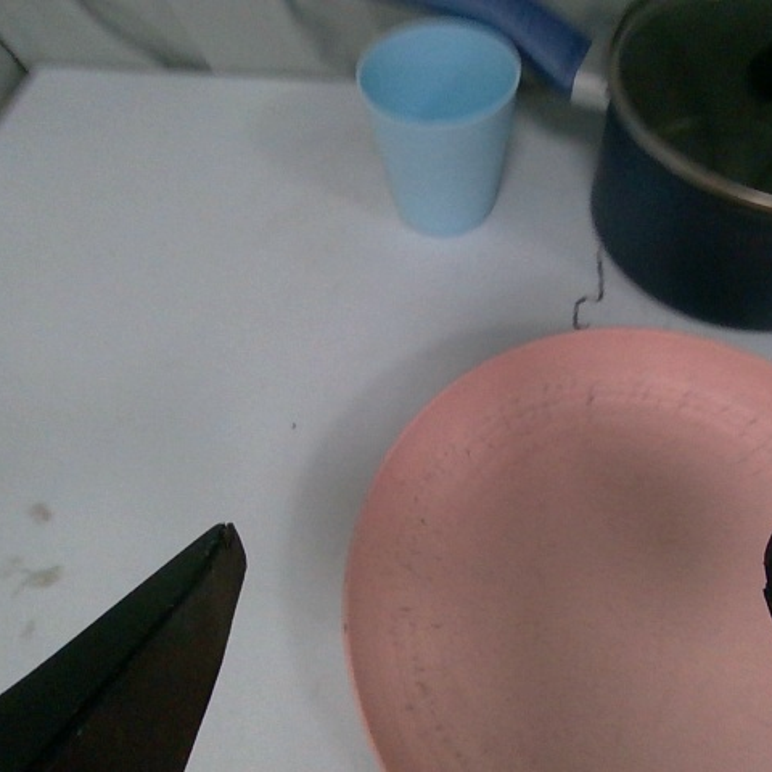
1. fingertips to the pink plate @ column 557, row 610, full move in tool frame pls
Right by 4.2 cm, down by 13.2 cm, forward by 10.0 cm
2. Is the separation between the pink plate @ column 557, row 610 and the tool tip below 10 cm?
No
